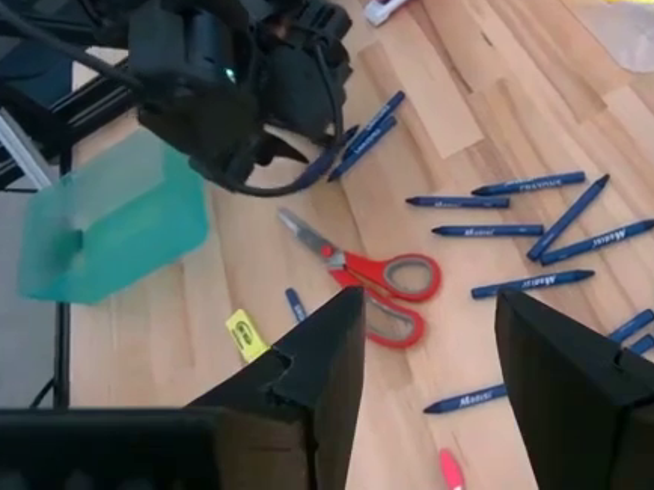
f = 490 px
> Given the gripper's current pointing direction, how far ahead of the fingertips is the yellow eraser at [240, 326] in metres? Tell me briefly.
Close to 0.272 meters.
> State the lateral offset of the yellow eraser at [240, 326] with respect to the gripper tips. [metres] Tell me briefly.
0.141 meters left, approximately.
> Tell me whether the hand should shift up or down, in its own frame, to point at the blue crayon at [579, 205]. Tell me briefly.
It's down in the gripper's frame.
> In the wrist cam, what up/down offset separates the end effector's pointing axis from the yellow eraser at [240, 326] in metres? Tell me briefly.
It's 0.180 meters down.
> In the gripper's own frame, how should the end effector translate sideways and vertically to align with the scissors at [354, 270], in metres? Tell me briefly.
Move 0.039 meters left and 0.126 meters down.
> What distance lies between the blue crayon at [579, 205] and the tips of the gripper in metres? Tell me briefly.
It measures 0.289 meters.
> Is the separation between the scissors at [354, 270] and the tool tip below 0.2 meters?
no
